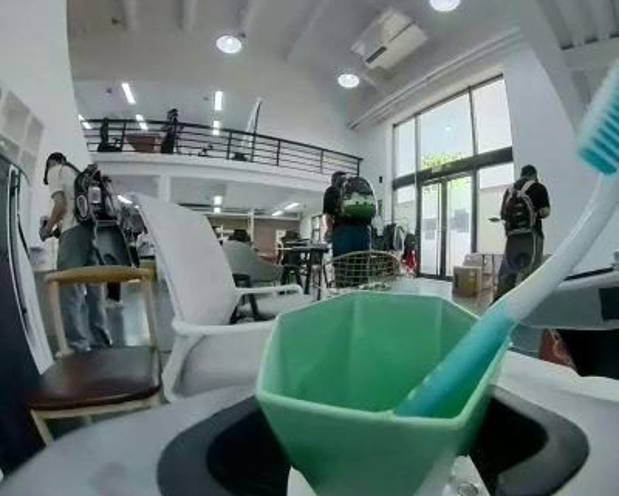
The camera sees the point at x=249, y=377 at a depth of 2 ft.
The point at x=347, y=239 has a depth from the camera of 6 ft.
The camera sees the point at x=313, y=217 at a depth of 22 ft.
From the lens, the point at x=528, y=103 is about 8 ft away.
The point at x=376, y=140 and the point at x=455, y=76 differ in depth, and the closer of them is the point at x=455, y=76.
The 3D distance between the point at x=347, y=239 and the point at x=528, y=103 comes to 13 ft.
